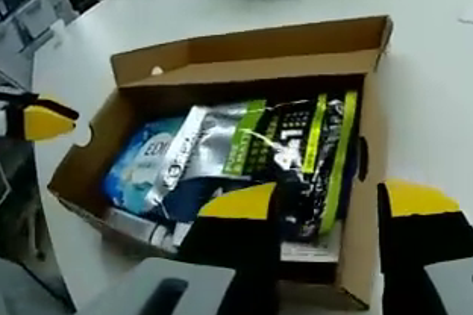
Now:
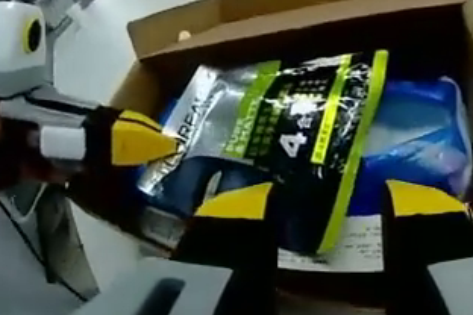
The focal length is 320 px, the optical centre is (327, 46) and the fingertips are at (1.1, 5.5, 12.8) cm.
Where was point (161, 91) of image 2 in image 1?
[135, 119]
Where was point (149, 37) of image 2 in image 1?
[128, 69]
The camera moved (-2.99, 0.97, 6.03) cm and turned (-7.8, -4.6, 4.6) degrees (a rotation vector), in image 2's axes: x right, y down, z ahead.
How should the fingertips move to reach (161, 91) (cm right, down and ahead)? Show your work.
In image 1: (135, 119)
Lens distortion: too large to triangulate
Depth by eye: about 28.7 cm
Right of the camera: about -16.5 cm
Down from the camera: about 4.5 cm
Offset = (right, down, depth) - fingertips = (-16.5, 4.5, 28.7) - (1.1, 5.5, 12.8) = (-17.6, -1.0, 15.9) cm
Between the fingers? no
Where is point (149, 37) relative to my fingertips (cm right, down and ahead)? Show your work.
In image 1: (128, 69)
Lens distortion: too large to triangulate
Depth by eye: about 29.2 cm
Right of the camera: about -18.2 cm
Down from the camera: about -0.9 cm
Offset = (right, down, depth) - fingertips = (-18.2, -0.9, 29.2) - (1.1, 5.5, 12.8) = (-19.3, -6.4, 16.4) cm
Between the fingers? no
